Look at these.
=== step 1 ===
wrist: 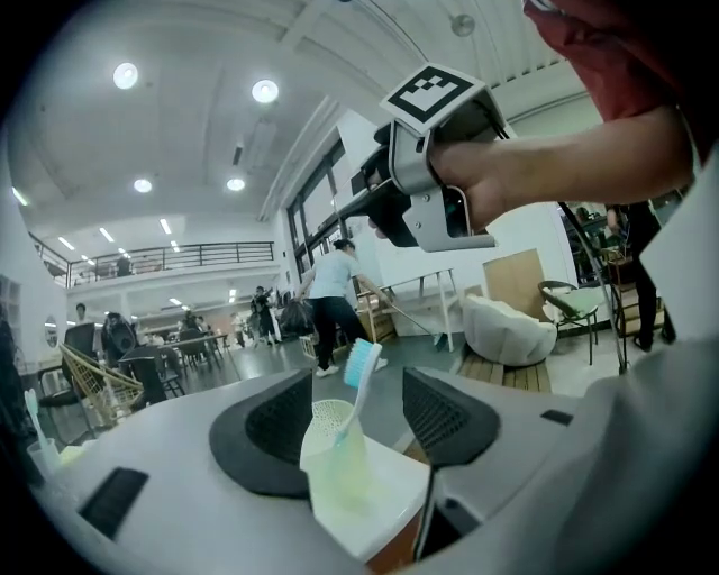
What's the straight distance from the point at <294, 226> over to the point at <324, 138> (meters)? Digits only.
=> 2.85
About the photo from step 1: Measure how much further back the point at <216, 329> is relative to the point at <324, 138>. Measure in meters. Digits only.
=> 1.22
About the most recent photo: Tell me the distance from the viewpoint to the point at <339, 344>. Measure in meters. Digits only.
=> 2.43
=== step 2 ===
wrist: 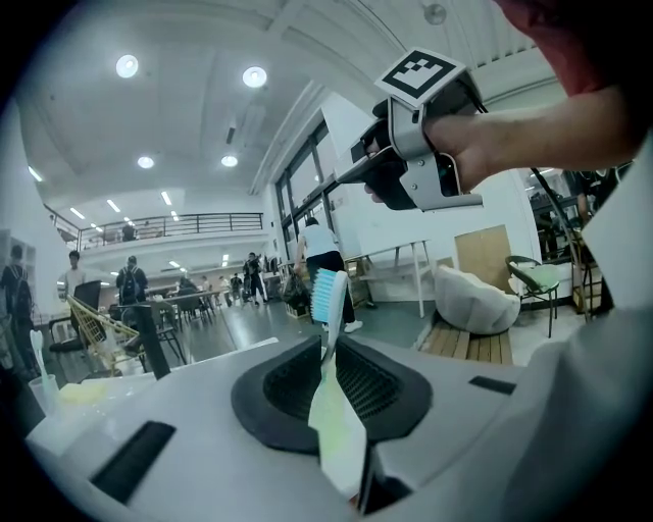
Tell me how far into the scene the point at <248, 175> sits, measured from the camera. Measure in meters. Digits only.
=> 5.11
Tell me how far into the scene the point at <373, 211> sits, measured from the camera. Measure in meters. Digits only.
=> 2.32
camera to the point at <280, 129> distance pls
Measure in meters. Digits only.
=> 3.28
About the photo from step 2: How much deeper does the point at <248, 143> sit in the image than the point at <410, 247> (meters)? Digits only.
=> 1.82
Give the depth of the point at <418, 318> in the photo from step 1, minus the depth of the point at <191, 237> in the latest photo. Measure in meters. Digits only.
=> -1.80
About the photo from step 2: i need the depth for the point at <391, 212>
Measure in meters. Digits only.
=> 2.11
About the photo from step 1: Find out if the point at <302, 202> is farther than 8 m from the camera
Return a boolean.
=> False
